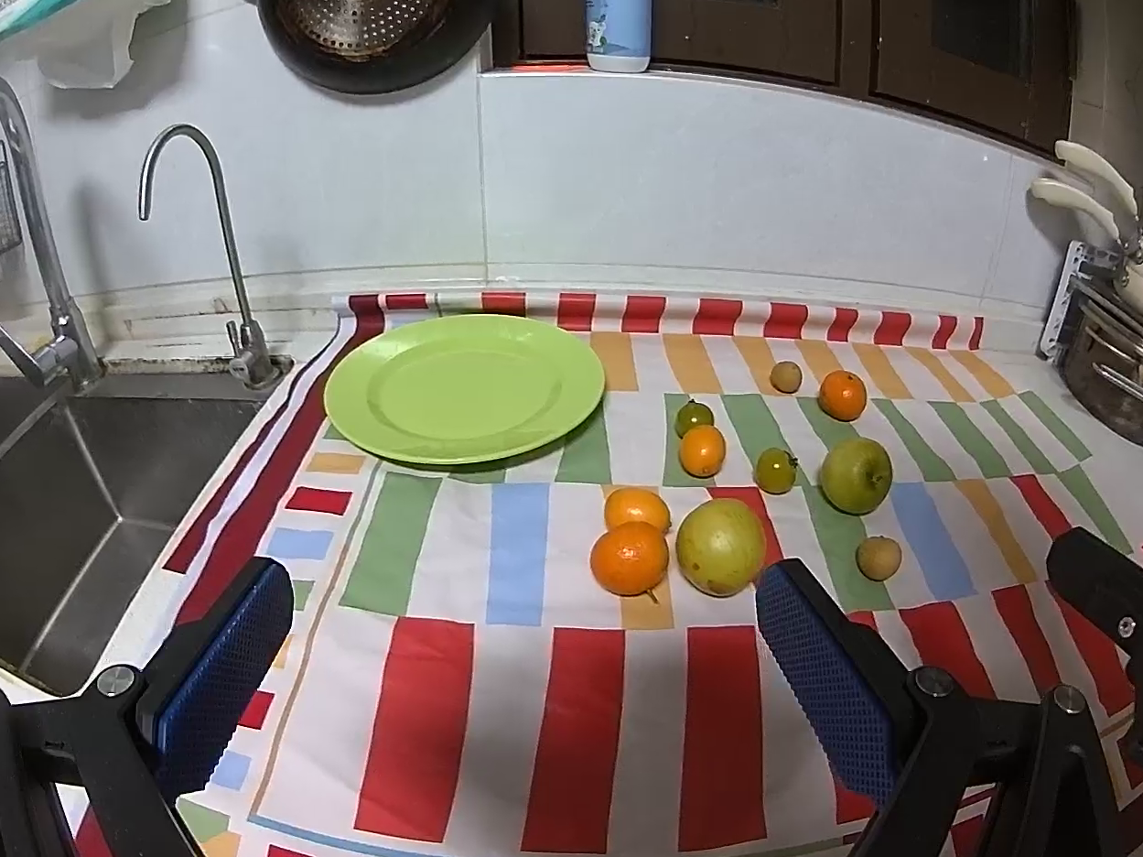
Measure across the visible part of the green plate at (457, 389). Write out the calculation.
Real span: about 21.9 cm
Edge pixels: (325, 390), (603, 390)
Apparent span = 603 - 325 = 278 px
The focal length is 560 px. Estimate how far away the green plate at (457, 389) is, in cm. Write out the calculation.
Depth = focal length * real span / apparent span = 560 * 21.9 / 278 = 44.1 cm
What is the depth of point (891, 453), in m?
0.370
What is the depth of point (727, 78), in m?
0.468
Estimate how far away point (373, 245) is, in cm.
53.7
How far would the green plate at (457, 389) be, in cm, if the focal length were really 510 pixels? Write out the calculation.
Depth = focal length * real span / apparent span = 510 * 21.9 / 278 = 40.2 cm
